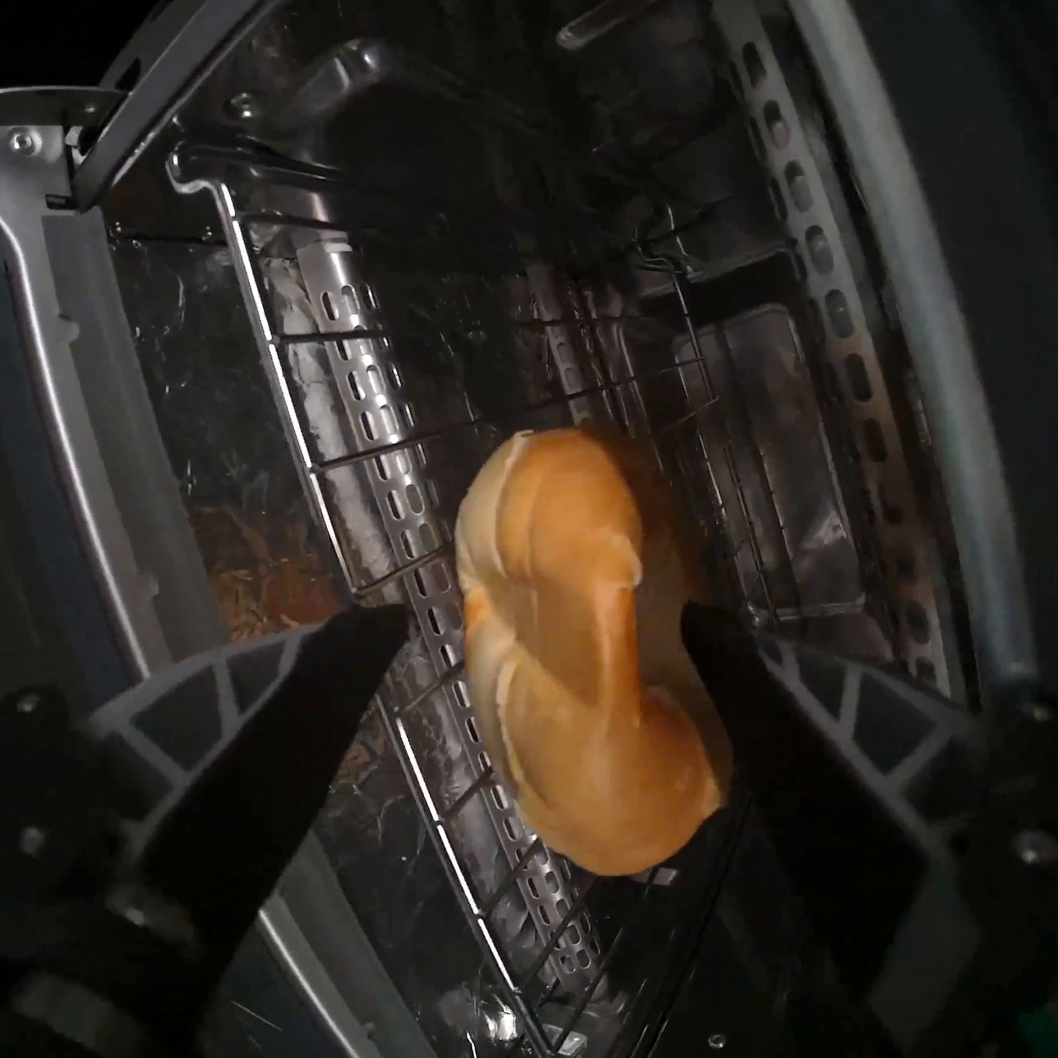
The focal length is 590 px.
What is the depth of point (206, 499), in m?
0.159
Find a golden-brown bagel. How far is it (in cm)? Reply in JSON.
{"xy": [577, 566], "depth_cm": 11.0}
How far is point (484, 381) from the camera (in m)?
0.277
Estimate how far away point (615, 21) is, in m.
0.128
